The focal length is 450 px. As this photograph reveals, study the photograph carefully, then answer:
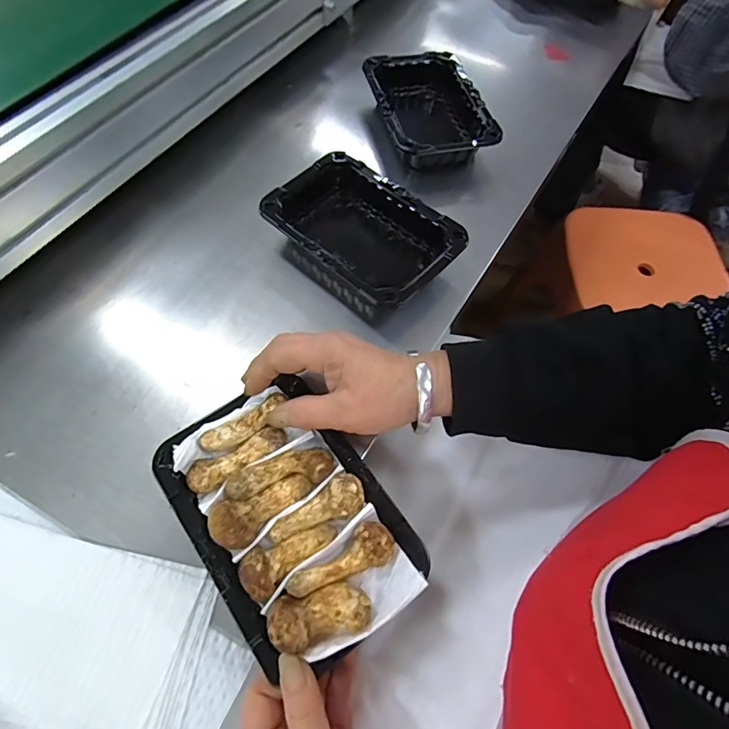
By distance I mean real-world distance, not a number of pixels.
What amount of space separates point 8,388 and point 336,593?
1.138ft

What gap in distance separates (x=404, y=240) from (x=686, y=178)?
2.084 ft

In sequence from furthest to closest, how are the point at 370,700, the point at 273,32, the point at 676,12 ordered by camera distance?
the point at 676,12 > the point at 273,32 > the point at 370,700

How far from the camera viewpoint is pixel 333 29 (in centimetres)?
64.2

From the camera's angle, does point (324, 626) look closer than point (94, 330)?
Yes

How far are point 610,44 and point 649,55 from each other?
7.9cm

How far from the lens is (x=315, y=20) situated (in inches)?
22.91

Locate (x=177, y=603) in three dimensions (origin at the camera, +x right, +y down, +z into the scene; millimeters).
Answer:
(-132, 168, 314)

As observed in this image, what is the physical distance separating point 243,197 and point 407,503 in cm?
39.1

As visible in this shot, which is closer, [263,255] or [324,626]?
[324,626]

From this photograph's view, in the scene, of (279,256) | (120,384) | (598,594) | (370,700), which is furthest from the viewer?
(279,256)

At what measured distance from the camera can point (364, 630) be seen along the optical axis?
0.911ft

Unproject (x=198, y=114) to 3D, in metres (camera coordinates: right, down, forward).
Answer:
(-0.191, -0.288, 0.512)

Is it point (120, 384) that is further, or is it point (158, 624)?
point (120, 384)

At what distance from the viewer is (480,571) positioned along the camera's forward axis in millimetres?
342

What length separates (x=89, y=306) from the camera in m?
0.45

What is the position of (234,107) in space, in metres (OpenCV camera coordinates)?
(-0.160, -0.316, 0.547)

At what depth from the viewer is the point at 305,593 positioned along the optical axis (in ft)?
0.94

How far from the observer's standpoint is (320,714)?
0.831 feet

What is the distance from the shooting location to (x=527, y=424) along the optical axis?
0.33 metres

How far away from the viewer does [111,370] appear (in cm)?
41.2

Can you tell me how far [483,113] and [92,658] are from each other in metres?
0.64

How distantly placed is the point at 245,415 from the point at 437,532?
0.19m
